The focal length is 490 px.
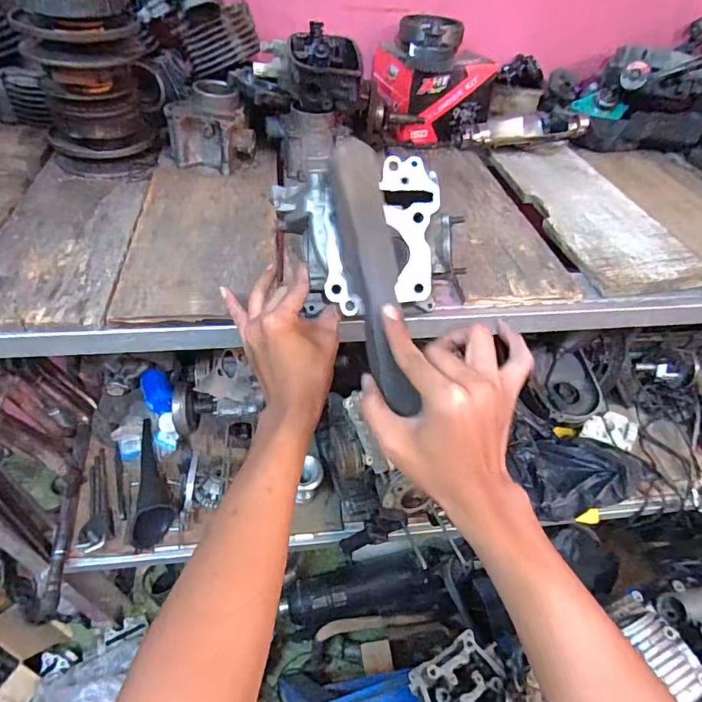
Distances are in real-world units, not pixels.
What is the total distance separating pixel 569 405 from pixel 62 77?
1.010 metres

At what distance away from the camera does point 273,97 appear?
0.685 m

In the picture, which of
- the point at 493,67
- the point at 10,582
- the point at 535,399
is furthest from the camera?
the point at 10,582

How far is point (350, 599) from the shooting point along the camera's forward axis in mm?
1230

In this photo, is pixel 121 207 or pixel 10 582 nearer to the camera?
pixel 121 207

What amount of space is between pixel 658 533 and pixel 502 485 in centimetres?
142.6

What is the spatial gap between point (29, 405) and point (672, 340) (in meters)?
1.407

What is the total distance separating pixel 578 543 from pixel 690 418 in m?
0.387

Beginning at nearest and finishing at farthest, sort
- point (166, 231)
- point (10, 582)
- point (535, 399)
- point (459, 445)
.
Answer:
point (459, 445) < point (166, 231) < point (535, 399) < point (10, 582)

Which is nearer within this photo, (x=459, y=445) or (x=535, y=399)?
(x=459, y=445)

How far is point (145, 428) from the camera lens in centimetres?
100.9

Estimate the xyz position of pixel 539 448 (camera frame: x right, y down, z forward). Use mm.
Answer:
(380, 196, 978)

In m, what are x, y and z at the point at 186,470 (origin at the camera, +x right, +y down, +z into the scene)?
(-0.332, 0.240, 0.982)

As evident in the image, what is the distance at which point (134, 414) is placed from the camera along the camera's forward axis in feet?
3.459

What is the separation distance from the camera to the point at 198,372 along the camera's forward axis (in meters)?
0.987

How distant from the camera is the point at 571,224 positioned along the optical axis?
2.201ft

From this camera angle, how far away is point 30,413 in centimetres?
93.4

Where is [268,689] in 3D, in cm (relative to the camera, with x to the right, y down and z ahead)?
(-19.4, 79.7, 114.7)

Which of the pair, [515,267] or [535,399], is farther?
[535,399]

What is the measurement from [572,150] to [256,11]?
599 millimetres

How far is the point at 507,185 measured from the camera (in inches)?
29.67

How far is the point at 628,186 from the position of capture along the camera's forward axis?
758mm

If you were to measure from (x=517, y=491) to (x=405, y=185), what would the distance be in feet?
0.878
